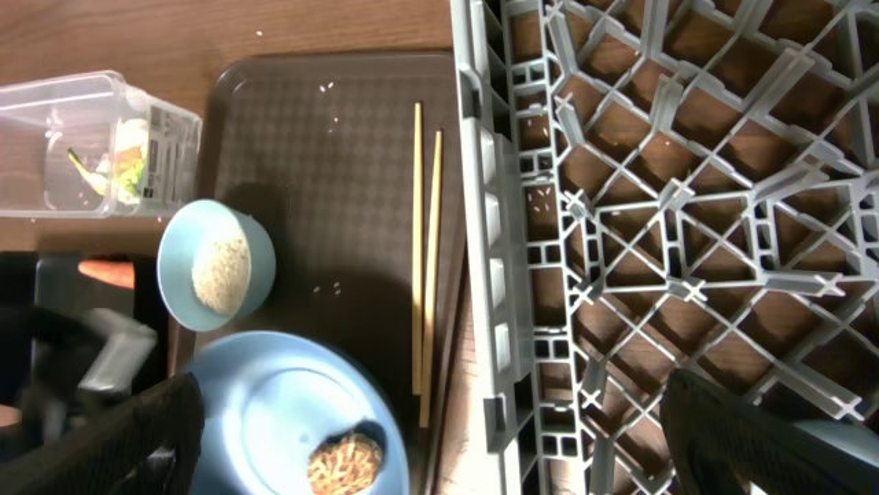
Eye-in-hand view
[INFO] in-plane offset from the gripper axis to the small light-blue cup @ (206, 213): Left 22 cm, then down 8 cm.
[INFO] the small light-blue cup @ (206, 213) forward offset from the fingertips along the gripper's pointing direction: 33 cm.
